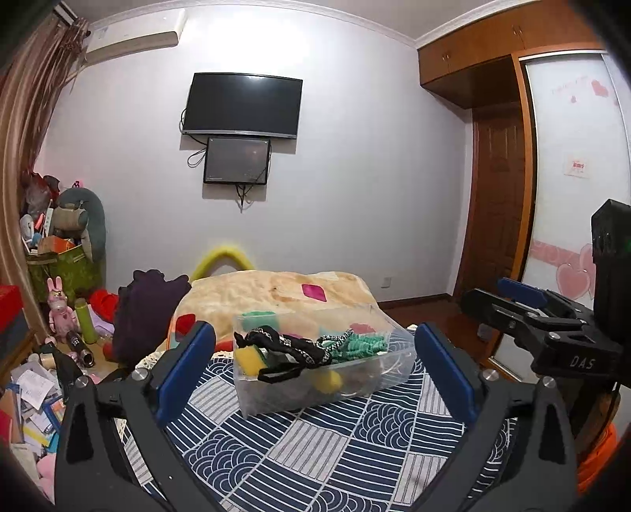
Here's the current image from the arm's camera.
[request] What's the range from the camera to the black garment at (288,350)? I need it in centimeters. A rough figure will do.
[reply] Close to 24cm.
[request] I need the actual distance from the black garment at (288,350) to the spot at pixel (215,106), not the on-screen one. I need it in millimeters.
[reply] About 1503mm.
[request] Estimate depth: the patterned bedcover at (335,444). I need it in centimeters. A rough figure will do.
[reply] Roughly 22cm.
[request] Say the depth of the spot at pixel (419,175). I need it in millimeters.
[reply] It's 1842mm away.
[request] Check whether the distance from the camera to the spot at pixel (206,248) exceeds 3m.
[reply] nope
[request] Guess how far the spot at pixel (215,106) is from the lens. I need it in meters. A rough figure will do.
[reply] Somewhere near 1.19m.
